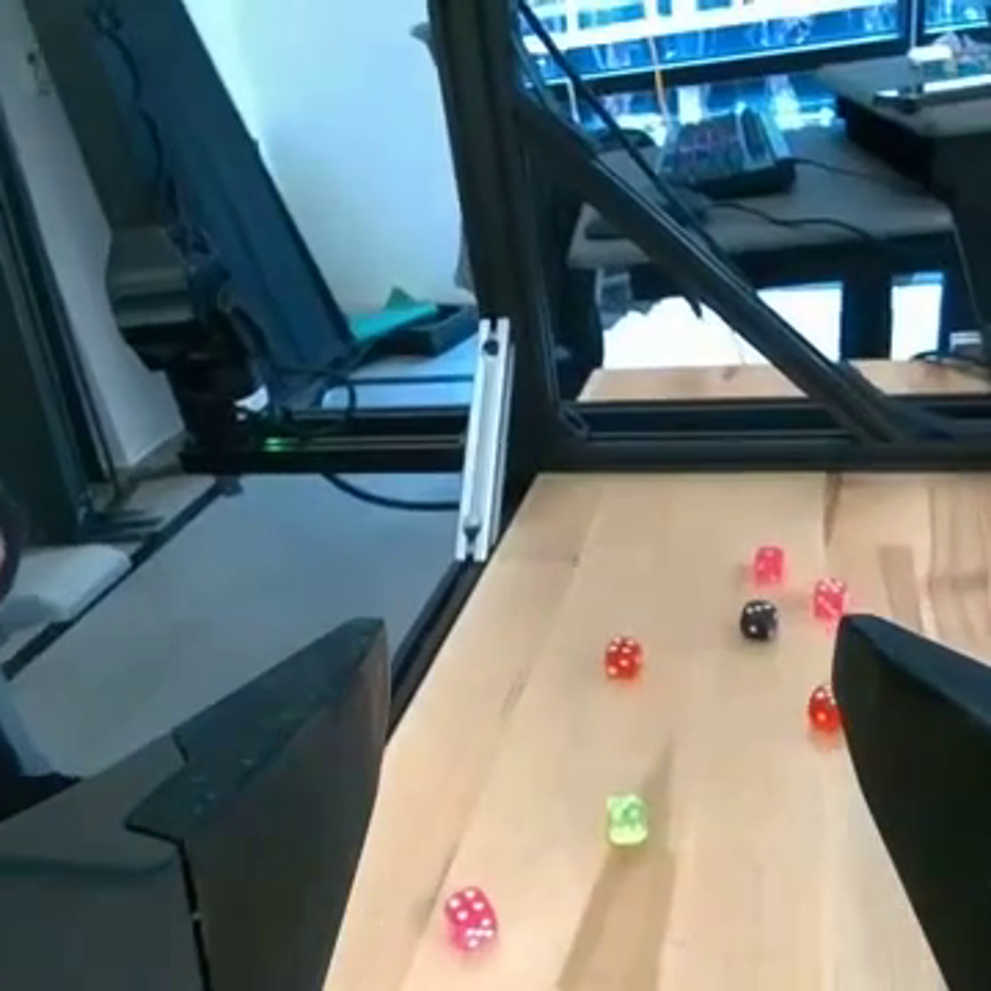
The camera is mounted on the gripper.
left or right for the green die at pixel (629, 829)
Measured against the claw, the green die at pixel (629, 829) lies right.

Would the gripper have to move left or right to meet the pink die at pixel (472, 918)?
For alignment with the pink die at pixel (472, 918), the direction of travel is left.

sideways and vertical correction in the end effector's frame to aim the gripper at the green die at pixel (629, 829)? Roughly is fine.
The alignment correction needed for the green die at pixel (629, 829) in the gripper's own frame is 2 cm right and 17 cm down.

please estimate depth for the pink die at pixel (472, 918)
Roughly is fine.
Along the camera's viewing axis, the pink die at pixel (472, 918) is 29 cm out.

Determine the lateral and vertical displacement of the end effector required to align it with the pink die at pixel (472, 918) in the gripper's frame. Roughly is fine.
The sideways and vertical offset from the gripper's axis to the pink die at pixel (472, 918) is 3 cm left and 18 cm down.

